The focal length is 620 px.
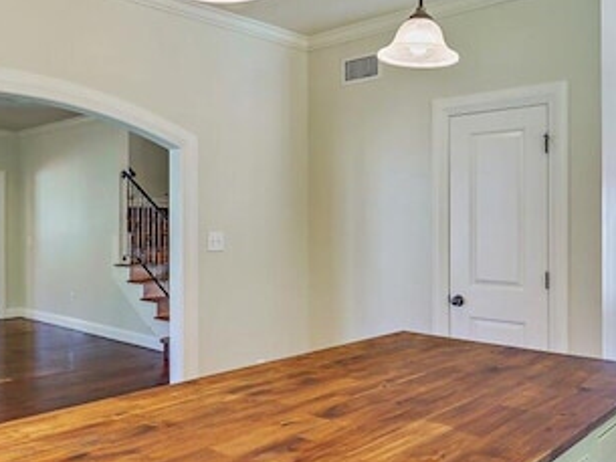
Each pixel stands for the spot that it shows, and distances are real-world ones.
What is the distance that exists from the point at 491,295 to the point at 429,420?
2389mm

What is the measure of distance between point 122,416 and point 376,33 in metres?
3.42

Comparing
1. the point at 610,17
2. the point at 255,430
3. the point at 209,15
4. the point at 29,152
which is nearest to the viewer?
the point at 255,430

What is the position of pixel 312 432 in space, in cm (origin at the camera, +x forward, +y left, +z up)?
(146, -1, -47)

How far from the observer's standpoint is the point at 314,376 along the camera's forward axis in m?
1.97

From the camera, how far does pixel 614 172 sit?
349cm

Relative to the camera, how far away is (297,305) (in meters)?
4.72

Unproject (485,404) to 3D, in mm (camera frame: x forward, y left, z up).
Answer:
(1667, -478, -466)

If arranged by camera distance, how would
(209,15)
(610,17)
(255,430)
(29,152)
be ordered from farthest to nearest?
(29,152) > (209,15) > (610,17) > (255,430)

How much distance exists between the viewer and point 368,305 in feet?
14.5

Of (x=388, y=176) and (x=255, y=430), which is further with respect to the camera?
(x=388, y=176)

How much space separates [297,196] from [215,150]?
33.2 inches

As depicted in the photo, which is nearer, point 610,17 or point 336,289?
point 610,17

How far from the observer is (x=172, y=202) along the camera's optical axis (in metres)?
3.98

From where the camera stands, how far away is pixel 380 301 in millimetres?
4363

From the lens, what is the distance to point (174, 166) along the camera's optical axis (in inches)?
157

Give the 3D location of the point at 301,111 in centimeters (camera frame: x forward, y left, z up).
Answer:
(474, 4, 91)

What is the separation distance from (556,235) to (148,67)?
2582 millimetres

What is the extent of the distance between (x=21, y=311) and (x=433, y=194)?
7476mm

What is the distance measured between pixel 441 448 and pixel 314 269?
3424mm

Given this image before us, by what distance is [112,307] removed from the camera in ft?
25.3

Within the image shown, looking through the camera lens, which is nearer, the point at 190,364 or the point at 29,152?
the point at 190,364

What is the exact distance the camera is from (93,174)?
26.1ft
